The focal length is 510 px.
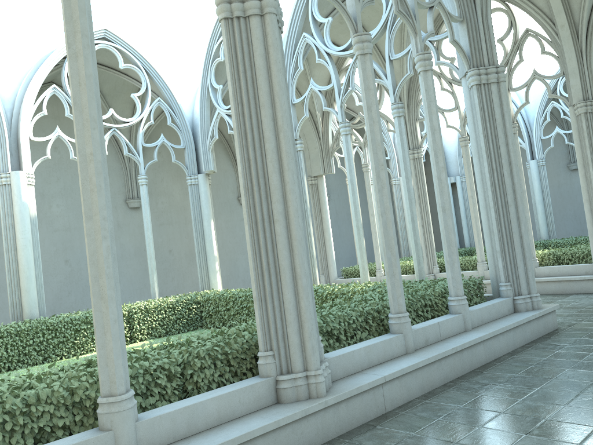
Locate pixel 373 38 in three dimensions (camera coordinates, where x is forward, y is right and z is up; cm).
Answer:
(944, 142, 338)

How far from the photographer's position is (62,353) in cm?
1034

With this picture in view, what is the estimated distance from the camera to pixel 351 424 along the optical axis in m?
4.60

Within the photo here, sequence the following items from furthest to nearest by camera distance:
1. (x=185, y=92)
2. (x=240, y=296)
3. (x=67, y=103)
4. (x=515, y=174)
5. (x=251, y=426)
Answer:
(x=185, y=92)
(x=67, y=103)
(x=240, y=296)
(x=515, y=174)
(x=251, y=426)

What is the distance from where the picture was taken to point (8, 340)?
9.73 m

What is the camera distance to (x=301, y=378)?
14.7 ft

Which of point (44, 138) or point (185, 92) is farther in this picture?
point (185, 92)

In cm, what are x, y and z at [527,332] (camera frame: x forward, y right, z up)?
(711, 319, -152)

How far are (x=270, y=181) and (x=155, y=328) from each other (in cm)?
823

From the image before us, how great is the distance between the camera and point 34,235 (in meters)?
11.2

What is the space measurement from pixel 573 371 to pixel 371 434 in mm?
2576

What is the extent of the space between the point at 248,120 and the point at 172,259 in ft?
46.3

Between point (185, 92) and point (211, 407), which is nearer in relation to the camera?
point (211, 407)

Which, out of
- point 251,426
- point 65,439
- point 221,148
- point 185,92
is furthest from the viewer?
point 221,148

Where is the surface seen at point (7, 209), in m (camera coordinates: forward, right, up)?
(10.87, -6.13, 0.28)

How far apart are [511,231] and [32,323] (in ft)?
29.2

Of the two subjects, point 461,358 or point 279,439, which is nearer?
point 279,439

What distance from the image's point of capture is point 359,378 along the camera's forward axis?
495 cm

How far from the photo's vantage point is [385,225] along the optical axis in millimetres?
5866

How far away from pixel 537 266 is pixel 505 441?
30.0 ft

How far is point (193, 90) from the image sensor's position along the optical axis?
15468 mm

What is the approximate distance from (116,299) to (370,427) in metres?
2.51

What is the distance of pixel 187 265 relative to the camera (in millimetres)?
18374
